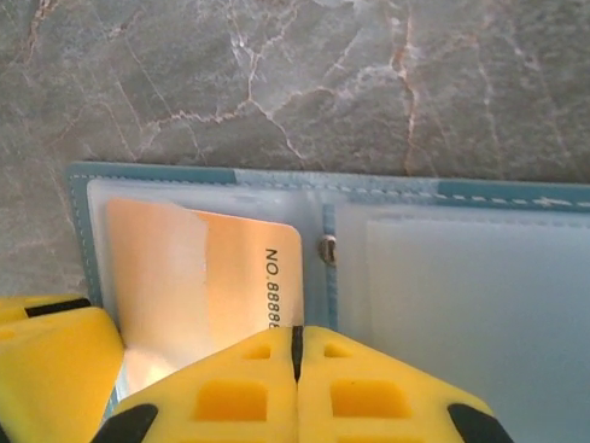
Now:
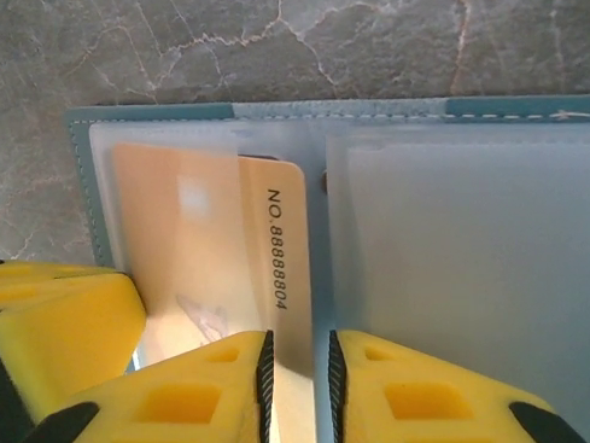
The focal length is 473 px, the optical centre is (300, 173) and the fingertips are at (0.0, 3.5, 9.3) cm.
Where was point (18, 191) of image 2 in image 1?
[0, 254]
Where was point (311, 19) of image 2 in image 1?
[279, 101]
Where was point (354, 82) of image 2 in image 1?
[319, 157]
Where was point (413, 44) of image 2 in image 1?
[370, 124]
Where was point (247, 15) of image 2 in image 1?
[221, 95]
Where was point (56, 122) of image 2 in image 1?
[39, 188]
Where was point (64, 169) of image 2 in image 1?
[47, 233]
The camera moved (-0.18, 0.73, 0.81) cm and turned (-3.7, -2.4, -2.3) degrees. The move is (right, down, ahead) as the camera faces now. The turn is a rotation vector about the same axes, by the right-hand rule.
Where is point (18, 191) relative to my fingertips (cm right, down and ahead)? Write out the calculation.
Same point in image 1: (0, 254)
Lens distortion: small, but the parallax is too slight for a reliable depth
Depth: about 16.0 cm
Right of the camera = (x - centre x) * depth / focal length = (18 - 300) * 16.0 / 473 = -9.5 cm
Down from the camera = (y - centre y) * depth / focal length = (191 - 173) * 16.0 / 473 = 0.6 cm
From the fingertips = (right, down, depth) - fingertips = (-9.5, 0.6, 16.0) - (0.0, 3.5, 9.3) = (-9.5, -2.9, 6.7) cm
Is that point where the fingertips would close? no
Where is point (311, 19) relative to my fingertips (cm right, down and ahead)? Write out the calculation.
Same point in image 1: (279, 101)
Lens distortion: small
With the camera's turn undone = (279, 101) rotated by (3.7, 2.4, 2.3) degrees = (302, 69)
Shift in y = 69 - 19 = 50 px
Pixels from centre = 69 - 173 = -104 px
Depth = (focal length * move down - pixels from centre * move ahead) / shift = (473 * 0.73 - (-104) * 0.81) / 50 = (345.29 - (-84.24)) / 50 = 429.53 / 50 = 8.6 cm
Right of the camera = (x - centre x) * depth / focal length = (311 - 300) * 8.6 / 473 = 0.2 cm
Down from the camera = (y - centre y) * depth / focal length = (19 - 173) * 8.6 / 473 = -2.8 cm
From the fingertips = (right, down, depth) - fingertips = (0.2, -2.8, 8.6) - (0.0, 3.5, 9.3) = (0.2, -6.3, -0.7) cm
Is that point where the fingertips would close? no
